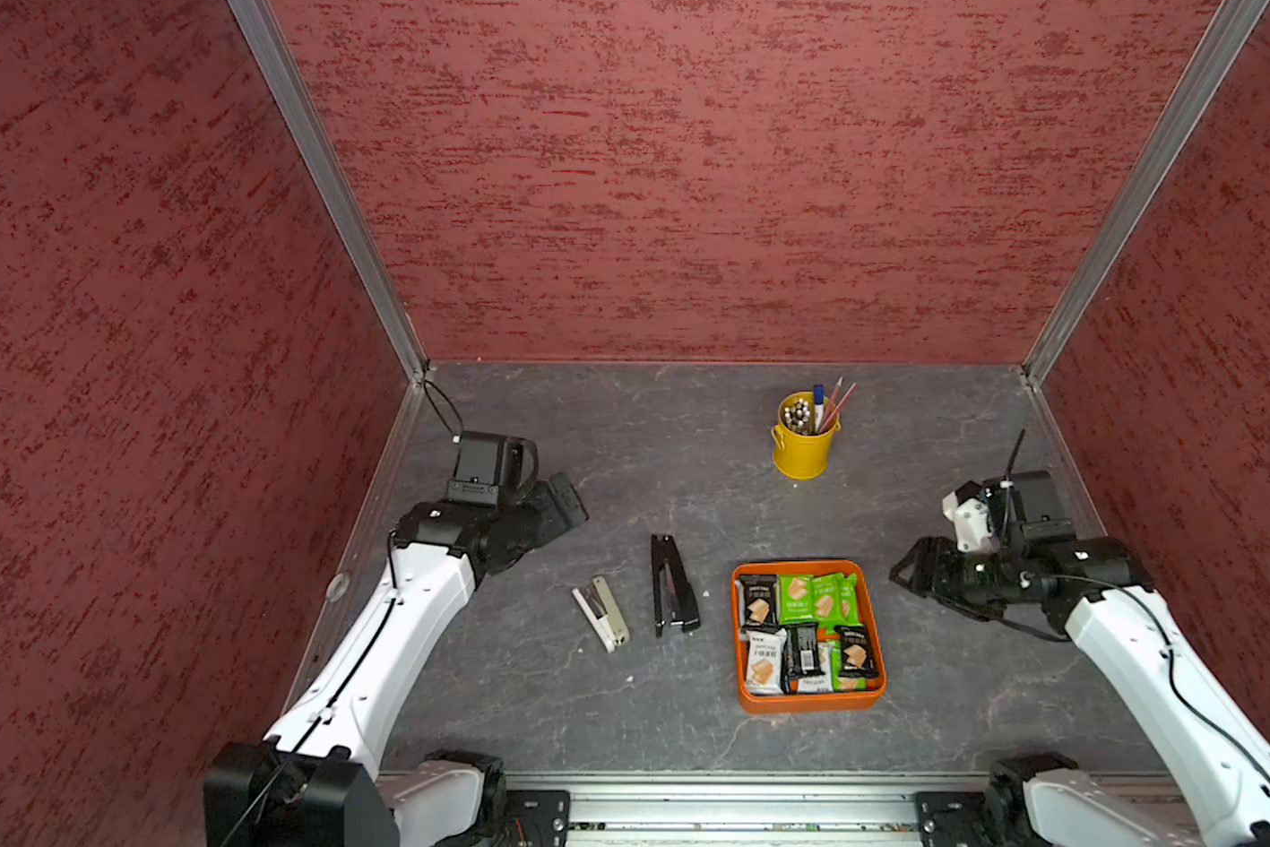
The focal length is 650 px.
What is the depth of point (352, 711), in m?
0.43
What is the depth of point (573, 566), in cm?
97.3
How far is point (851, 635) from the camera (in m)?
0.88
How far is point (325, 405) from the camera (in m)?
0.98
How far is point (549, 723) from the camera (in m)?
0.83
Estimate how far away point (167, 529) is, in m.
0.69
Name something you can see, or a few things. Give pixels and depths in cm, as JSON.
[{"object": "pens in bucket", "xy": [816, 413], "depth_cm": 104.0}, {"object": "beige small stapler", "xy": [607, 621], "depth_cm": 88.9}, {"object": "black stapler", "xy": [675, 606], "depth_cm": 90.8}]
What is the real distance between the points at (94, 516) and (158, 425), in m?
0.11
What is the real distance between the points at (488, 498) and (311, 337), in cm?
51.6
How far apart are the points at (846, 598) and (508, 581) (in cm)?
49.1
